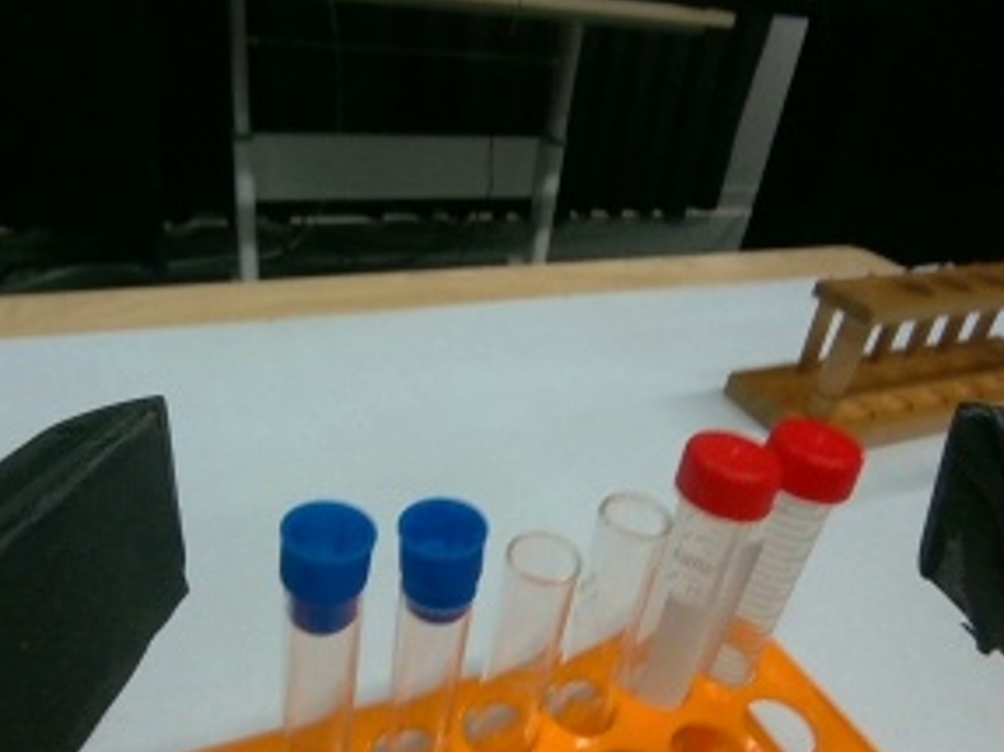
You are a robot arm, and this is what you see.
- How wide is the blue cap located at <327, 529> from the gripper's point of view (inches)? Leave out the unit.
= 0.6
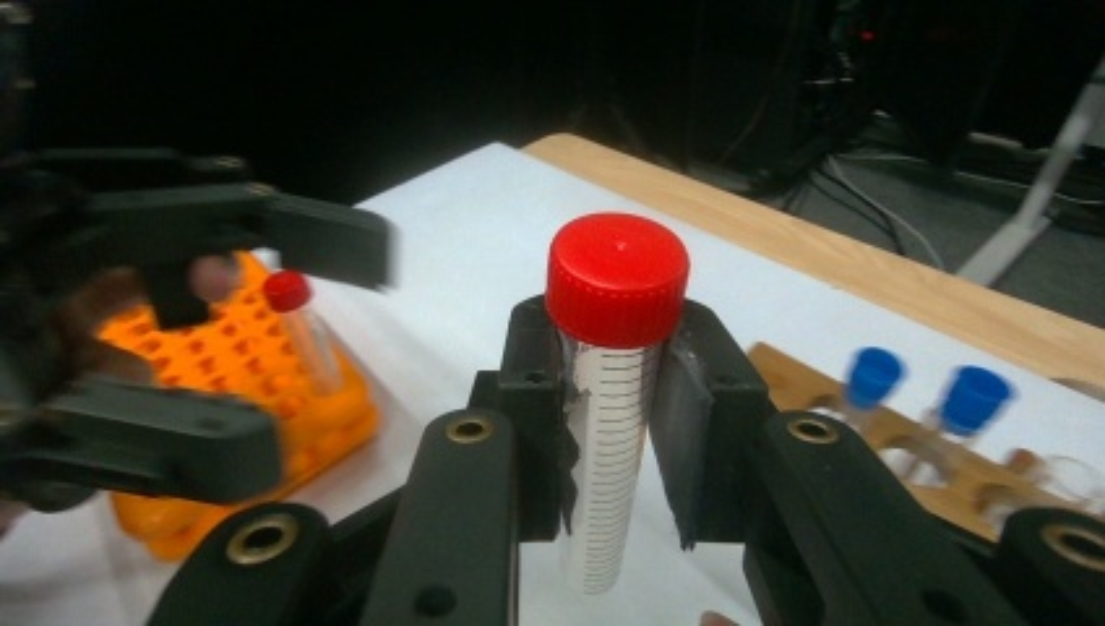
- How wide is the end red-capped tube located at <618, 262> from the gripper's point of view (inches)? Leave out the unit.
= 0.7
